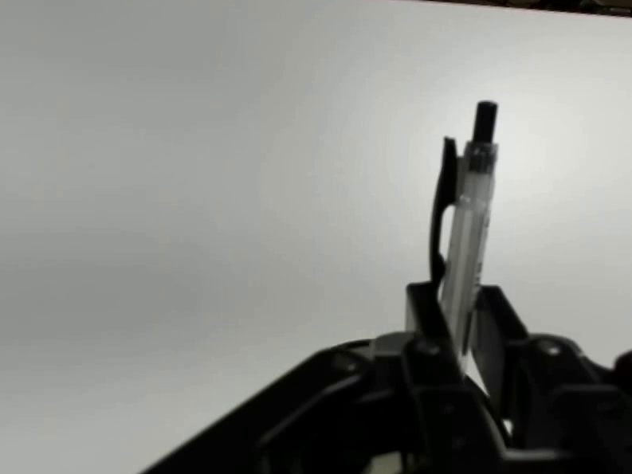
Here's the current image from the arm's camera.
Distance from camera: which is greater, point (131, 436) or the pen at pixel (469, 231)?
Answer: point (131, 436)
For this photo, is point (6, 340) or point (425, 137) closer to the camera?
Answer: point (6, 340)
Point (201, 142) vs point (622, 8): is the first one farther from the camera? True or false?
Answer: False.
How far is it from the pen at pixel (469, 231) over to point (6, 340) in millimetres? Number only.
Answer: 220
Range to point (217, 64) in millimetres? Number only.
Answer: 350
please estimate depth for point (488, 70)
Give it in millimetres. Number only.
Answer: 381
